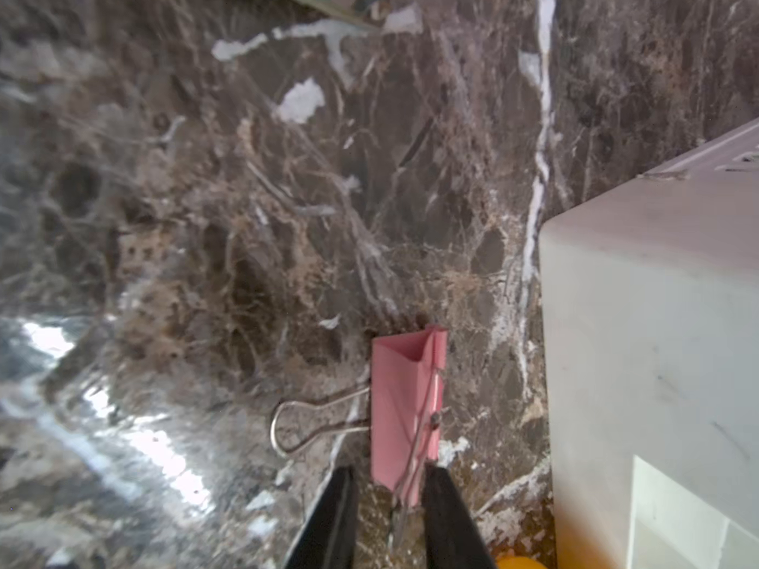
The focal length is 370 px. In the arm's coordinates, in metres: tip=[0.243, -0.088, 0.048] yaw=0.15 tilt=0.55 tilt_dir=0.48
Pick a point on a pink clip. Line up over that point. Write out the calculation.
Pink clip: at (404, 406)
Going straight down, the gripper lands at: (338, 410)
Gap right in the picture ≈ 0.015 m
Gap up in the picture ≈ 0.007 m
Picture right, in the arm's axes = (cos(yaw), sin(yaw)) = (cos(0.15), sin(0.15)) = (0.989, 0.149)
Picture up, in the arm's axes = (-sin(yaw), cos(yaw)) = (-0.149, 0.989)
Move = gap right · picture right + gap up · picture up = 0.015 · (0.989, 0.149) + 0.007 · (-0.149, 0.989) = (0.014, 0.009) m
New position = tip + move = (0.243, -0.088) + (0.014, 0.009) = (0.257, -0.079) m
Distance to move = √(0.014² + 0.009²) = 0.017 m
Lined up before the move (within 0.02 m)? 0.017 < 0.02, so yes
